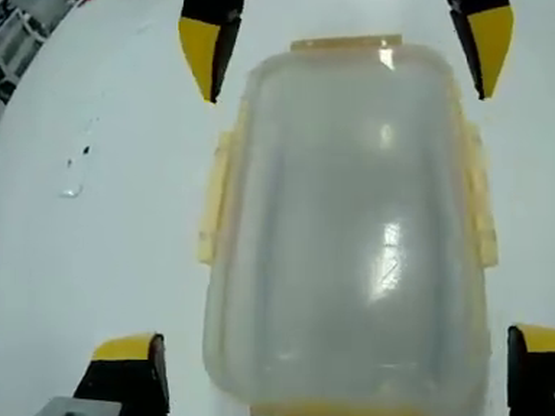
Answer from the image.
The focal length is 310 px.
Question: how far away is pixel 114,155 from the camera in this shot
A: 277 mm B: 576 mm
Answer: A

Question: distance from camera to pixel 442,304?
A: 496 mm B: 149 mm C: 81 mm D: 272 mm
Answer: B

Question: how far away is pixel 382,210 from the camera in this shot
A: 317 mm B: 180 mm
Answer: B

